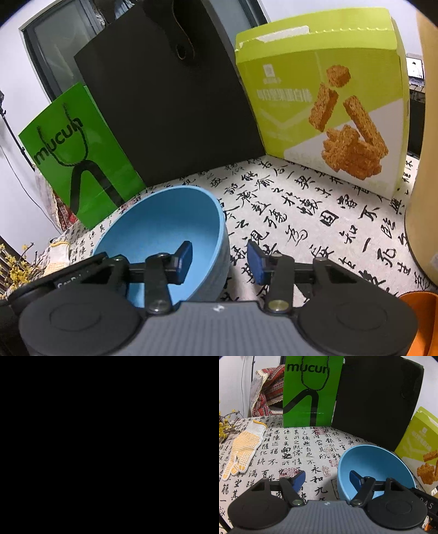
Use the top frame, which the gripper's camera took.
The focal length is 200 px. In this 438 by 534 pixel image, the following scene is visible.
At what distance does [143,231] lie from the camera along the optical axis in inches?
8.54

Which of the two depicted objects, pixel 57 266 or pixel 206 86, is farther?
pixel 57 266

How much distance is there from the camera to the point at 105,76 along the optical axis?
269mm

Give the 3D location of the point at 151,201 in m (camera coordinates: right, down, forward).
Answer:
(-0.076, 0.005, 0.222)

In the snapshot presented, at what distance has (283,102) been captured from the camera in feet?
0.738

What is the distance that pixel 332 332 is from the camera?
4.0 centimetres

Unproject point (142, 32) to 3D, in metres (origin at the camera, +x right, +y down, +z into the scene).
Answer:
(-0.118, -0.252, 0.216)

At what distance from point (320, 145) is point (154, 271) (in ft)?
0.739

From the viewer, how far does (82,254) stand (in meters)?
0.335

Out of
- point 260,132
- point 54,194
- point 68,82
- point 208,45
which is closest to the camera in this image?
point 208,45

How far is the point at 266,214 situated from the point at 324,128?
122 millimetres

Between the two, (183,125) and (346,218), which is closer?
(346,218)

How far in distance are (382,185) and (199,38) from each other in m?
0.298

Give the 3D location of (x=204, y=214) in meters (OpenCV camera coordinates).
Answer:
(-0.013, 0.015, 0.183)

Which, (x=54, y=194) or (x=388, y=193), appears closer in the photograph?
(x=388, y=193)

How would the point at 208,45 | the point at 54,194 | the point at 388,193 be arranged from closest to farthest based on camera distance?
the point at 388,193 < the point at 208,45 < the point at 54,194

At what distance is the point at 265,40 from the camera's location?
18.5 cm

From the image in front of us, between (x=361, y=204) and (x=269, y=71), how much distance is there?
0.620 feet

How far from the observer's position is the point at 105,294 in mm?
56

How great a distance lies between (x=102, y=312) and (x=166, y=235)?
17.1 centimetres

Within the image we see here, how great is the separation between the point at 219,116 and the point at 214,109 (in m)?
0.013

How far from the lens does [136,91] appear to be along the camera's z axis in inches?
11.30

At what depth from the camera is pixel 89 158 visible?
345mm
